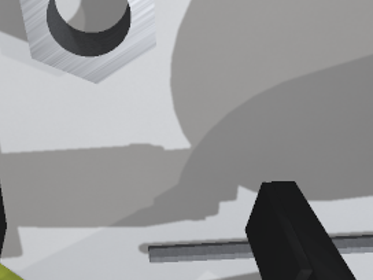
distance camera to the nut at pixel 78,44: 8.1 cm
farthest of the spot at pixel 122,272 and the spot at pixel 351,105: The spot at pixel 122,272
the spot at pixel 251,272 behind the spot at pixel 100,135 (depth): 4.1 cm
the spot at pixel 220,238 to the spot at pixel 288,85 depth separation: 2.9 cm
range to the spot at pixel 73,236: 12.7 cm
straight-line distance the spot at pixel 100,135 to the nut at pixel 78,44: 3.1 cm
